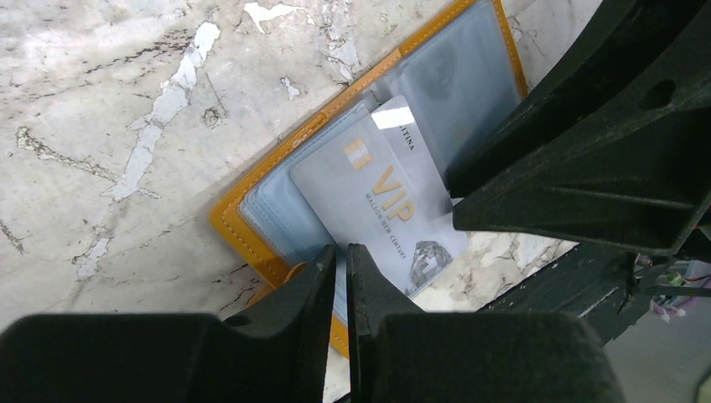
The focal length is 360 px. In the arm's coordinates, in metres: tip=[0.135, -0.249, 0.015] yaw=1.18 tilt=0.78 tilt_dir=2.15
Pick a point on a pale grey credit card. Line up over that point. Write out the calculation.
Pale grey credit card: at (378, 211)
Going straight down, the gripper lands at: (330, 243)
Offset right in the image ~ 0.018 m
Offset up in the image ~ 0.015 m
Image right, in the arm's axes = (cos(yaw), sin(yaw)) = (cos(1.18), sin(1.18)) = (0.381, 0.925)
Image up, in the arm's axes = (-sin(yaw), cos(yaw)) = (-0.925, 0.381)
Move = offset right * image right + offset up * image up = 0.018 * (0.381, 0.925) + 0.015 * (-0.925, 0.381) = (-0.007, 0.022) m
Goal = tip + move = (0.135, -0.249) + (-0.007, 0.022) = (0.128, -0.227) m
Length of the move = sqrt((-0.007)**2 + 0.022**2) = 0.023 m
Lined up before the move (within 0.02 m)? 0.023 >= 0.02, so no
